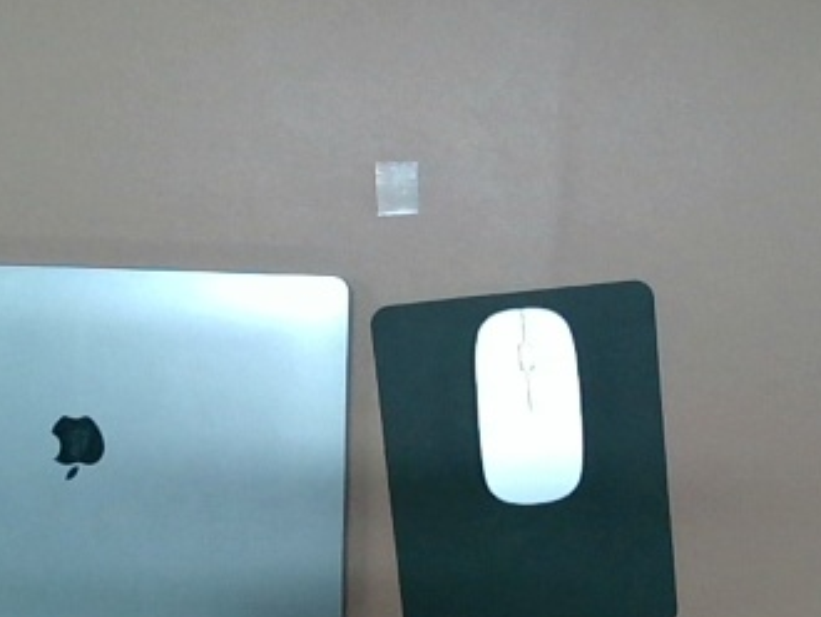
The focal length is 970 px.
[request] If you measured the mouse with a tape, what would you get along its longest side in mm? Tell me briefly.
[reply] 113 mm or so.
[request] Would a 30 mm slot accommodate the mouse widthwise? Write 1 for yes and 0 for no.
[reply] 0
